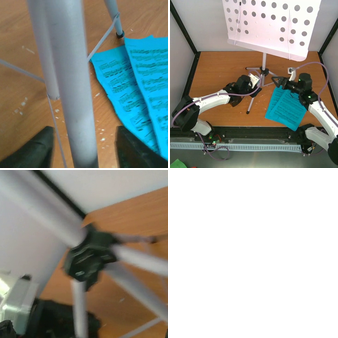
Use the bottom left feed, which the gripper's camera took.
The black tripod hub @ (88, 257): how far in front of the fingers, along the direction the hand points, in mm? 79mm
